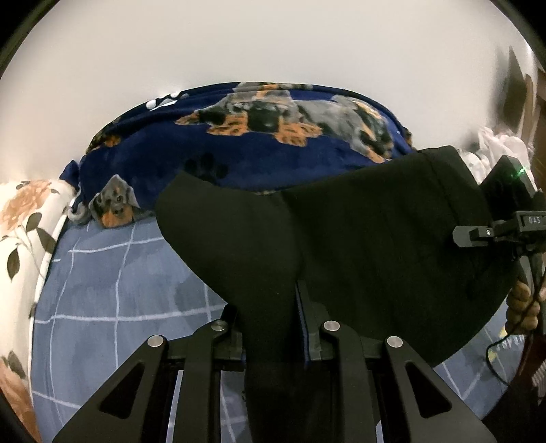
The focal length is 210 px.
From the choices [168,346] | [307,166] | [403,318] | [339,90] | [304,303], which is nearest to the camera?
[168,346]

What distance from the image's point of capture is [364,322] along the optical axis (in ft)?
0.432

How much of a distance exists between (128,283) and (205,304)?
4.60 inches

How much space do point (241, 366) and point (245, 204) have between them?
11.9 centimetres

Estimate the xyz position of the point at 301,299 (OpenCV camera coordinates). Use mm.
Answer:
(14, 37, 108)

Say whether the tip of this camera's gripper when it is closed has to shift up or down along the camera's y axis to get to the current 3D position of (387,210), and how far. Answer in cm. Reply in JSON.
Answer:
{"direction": "up", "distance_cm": 5.3}

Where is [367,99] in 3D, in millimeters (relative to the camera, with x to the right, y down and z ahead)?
(242, -341, 431)

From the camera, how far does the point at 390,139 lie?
382 millimetres

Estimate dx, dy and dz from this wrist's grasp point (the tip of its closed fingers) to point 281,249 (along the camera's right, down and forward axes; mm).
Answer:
(5, -21, 14)

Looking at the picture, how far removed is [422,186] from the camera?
0.173 meters

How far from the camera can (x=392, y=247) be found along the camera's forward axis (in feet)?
0.511

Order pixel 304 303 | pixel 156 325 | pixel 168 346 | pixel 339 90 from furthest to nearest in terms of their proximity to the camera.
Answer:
pixel 339 90, pixel 156 325, pixel 304 303, pixel 168 346

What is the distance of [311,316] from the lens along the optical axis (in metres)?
0.092

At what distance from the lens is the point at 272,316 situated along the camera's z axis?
114mm

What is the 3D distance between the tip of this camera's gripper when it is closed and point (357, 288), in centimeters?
6.5

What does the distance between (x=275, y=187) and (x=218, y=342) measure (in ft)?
0.929

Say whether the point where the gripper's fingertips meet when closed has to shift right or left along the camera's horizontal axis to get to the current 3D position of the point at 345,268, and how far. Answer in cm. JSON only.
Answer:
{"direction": "right", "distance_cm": 5.5}

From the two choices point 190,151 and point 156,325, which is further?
point 190,151

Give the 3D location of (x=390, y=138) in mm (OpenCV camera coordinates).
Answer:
(258, -203, 382)

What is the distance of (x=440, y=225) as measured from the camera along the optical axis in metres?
0.151

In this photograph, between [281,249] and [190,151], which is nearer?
[281,249]

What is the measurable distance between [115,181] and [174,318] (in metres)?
0.236

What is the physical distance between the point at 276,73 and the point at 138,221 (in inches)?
16.29

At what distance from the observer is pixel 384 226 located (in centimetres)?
16.6

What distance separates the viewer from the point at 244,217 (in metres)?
0.154

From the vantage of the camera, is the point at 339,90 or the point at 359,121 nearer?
the point at 359,121

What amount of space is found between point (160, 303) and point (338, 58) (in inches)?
23.83
